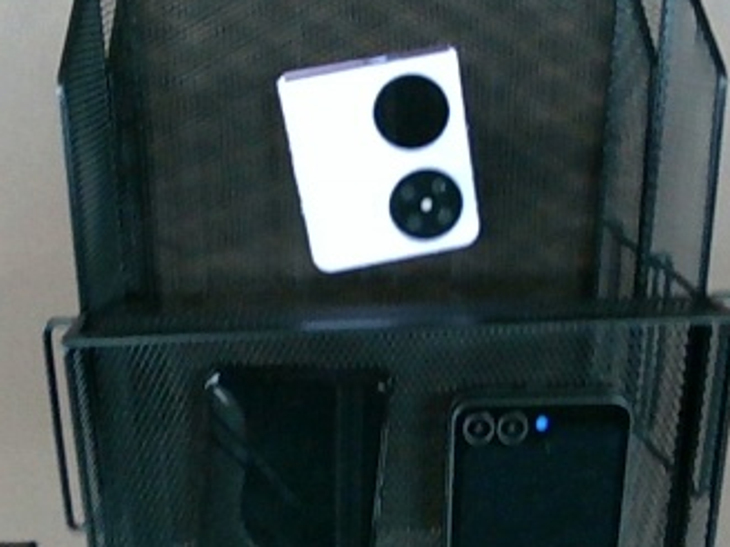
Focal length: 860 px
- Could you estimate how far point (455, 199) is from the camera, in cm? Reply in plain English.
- That's 36.2cm.
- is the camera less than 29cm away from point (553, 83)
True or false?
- False.
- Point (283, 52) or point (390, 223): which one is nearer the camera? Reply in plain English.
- Point (390, 223).
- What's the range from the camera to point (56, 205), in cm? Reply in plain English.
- Roughly 43.4cm.
